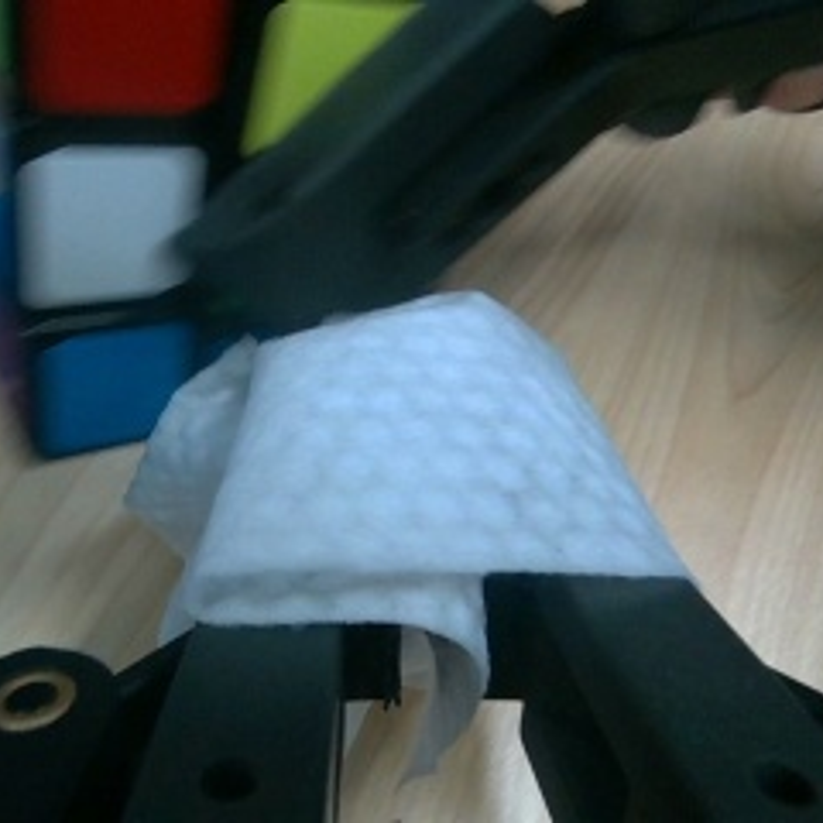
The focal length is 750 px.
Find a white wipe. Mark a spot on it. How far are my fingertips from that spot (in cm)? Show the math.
Where the fingertips would meet: at (396, 461), depth ~ 11.4 cm
White wipe: at (378, 464), depth ~ 7.4 cm
Ahead = object depth - fingertip depth = 7.4 - 11.4 = -4.0 cm
Right of the fingertips ~ -0.5 cm
Down from the fingertips ~ -0.2 cm
Straight-line distance = sqrt(ahead**2 + right**2 + down**2) = sqrt((-4.0)**2 + (-0.5)**2 + (-0.2)**2) = 4.0 cm
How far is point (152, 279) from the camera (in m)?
0.074
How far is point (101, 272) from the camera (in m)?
0.070
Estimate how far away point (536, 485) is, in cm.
7.7
